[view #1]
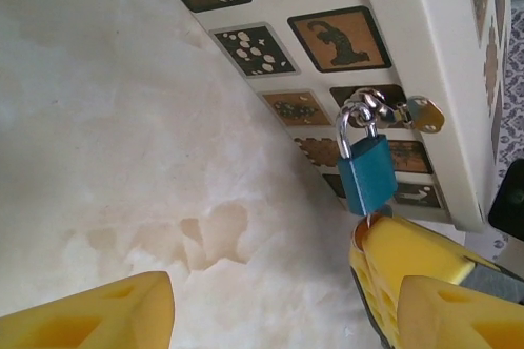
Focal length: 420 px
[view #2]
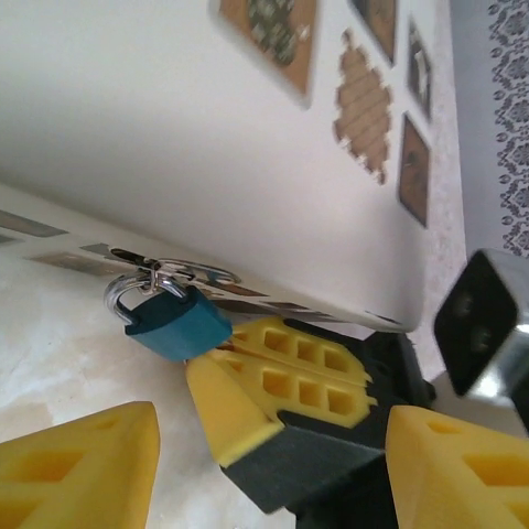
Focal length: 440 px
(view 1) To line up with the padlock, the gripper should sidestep right.
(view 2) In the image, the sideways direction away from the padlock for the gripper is right.
